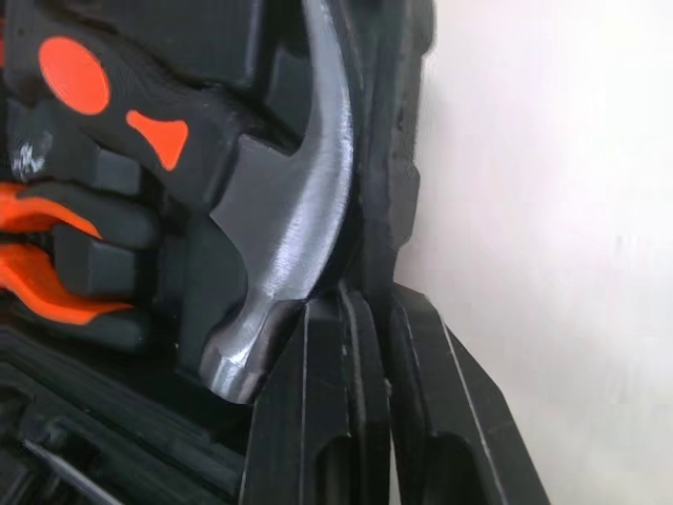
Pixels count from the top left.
depth from camera for the spot at column 135, row 116
=> 0.115 meters
Can you see whether the spot at column 225, row 418 or the spot at column 58, row 457 is farther from the camera?
=> the spot at column 58, row 457
Length of the straight line joining the spot at column 283, row 257 and the spot at column 58, row 457?
=> 0.106 meters
Nearer to camera: the spot at column 283, row 257, or the spot at column 532, row 180?
=> the spot at column 283, row 257
What is the distance between the camera and the spot at column 82, row 33?
=> 0.116 meters
distance from the spot at column 135, row 116 to the spot at column 180, row 378?
=> 0.078 meters
Compute the depth of the spot at column 180, row 378 in camera coordinates.
=> 0.125 meters
How far does the spot at column 532, row 180 sit from the spot at column 225, row 418?
=> 0.111 meters
